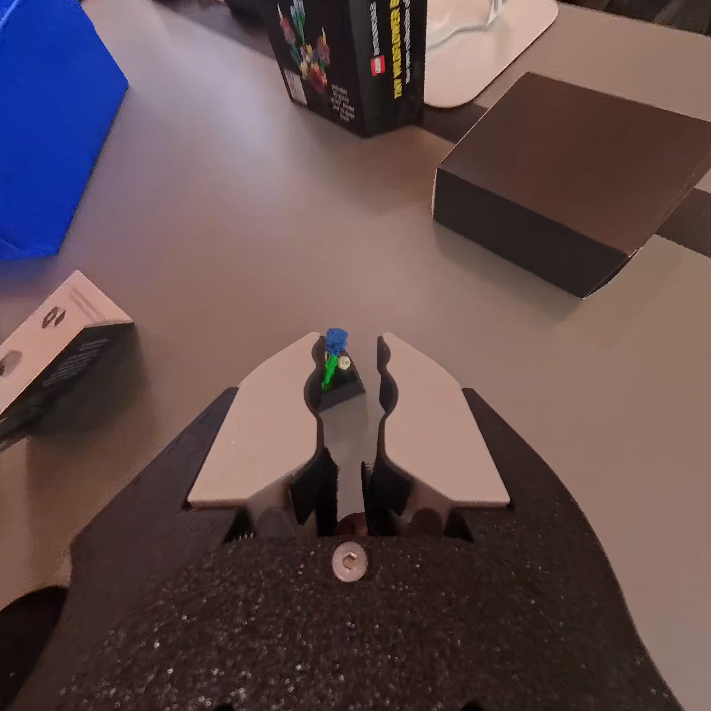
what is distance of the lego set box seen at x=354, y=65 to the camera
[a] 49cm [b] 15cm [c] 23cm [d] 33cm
[c]

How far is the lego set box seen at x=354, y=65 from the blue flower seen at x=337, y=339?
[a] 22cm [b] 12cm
[a]

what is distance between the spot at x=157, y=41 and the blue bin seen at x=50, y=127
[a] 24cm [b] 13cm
[a]

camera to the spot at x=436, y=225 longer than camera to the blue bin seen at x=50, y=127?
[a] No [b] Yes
[a]

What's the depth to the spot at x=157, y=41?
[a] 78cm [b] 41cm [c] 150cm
[b]

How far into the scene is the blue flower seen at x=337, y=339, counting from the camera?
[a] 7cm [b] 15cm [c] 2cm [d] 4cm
[b]

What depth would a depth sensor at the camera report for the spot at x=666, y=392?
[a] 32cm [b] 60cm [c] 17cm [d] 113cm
[c]

